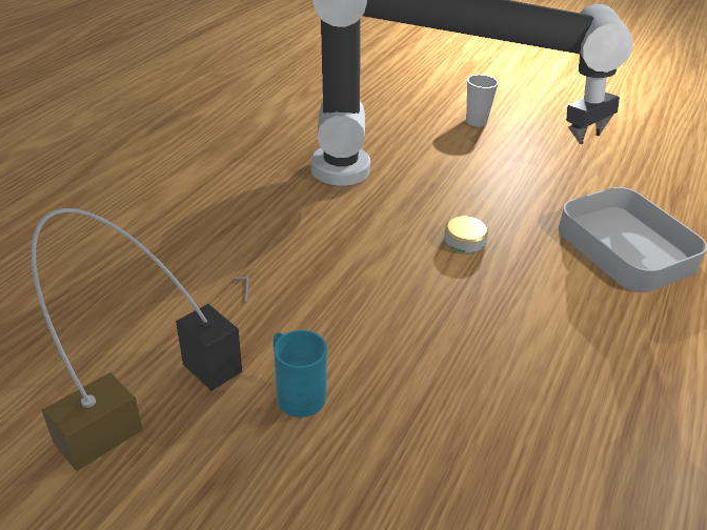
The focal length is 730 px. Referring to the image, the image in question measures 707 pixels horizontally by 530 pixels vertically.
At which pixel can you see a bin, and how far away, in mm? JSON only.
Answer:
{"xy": [631, 239], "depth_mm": 1466}

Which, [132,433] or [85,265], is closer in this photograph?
[132,433]

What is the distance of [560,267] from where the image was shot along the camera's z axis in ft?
4.561

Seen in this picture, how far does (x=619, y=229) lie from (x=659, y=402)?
469 millimetres

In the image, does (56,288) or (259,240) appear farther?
(259,240)

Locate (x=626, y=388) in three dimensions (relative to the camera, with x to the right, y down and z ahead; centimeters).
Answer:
(44.1, 20.0, 115.2)

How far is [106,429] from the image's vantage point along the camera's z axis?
1.011 m

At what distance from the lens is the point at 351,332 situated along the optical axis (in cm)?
123.4

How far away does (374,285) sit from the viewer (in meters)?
1.331

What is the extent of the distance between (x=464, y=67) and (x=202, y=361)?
1.349m

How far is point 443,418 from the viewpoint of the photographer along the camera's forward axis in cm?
109.6

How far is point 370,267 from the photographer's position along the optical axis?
137.1 cm

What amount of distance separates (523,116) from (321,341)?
107.0 centimetres

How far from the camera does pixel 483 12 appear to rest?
1.378 meters

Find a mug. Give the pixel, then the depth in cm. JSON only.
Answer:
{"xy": [300, 382], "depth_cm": 104.3}

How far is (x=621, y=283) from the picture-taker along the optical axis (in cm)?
135.2

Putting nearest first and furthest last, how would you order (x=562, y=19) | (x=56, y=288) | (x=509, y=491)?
(x=509, y=491) → (x=56, y=288) → (x=562, y=19)

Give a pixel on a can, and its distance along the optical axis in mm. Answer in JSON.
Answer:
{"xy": [465, 235], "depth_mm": 1403}

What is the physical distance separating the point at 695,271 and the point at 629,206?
22.0 cm

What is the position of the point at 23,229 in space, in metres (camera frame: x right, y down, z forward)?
(-0.625, -0.067, 1.426)

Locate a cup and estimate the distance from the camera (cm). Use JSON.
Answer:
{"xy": [480, 99], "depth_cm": 176.8}
